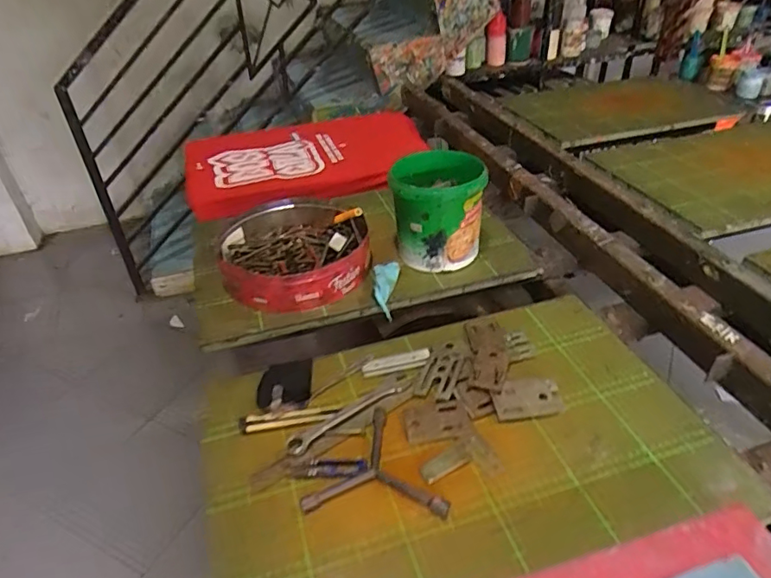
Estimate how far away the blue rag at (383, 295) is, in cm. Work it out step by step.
Opposite edges: (391, 261), (389, 322)
Actual size across the view ≈ 10.2 cm
Apparent size = √((391 - 389)² + (322 - 261)²) = 61 px
Focal length ≈ 530 px
Depth = focal length × actual size / apparent size = 530 × 10.2 / 61 = 88.6 cm
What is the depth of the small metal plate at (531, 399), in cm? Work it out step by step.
Opposite edges: (492, 403), (559, 394)
Actual size across the view ≈ 8.8 cm
Apparent size = √((559 - 492)² + (403 - 394)²) = 68 px
Depth = focal length × actual size / apparent size = 530 × 8.8 / 68 = 68.6 cm
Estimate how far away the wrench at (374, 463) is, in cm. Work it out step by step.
Opposite edges: (299, 502), (450, 503)
Actual size across the view ≈ 17.8 cm
Apparent size = √((450 - 299)² + (503 - 502)²) = 151 px
Depth = focal length × actual size / apparent size = 530 × 17.8 / 151 = 62.5 cm
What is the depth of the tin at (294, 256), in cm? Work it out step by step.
Opposite edges: (217, 256), (371, 256)
Actual size across the view ≈ 27.7 cm
Apparent size = 371 - 217 = 154 px
Depth = focal length × actual size / apparent size = 530 × 27.7 / 154 = 95.3 cm
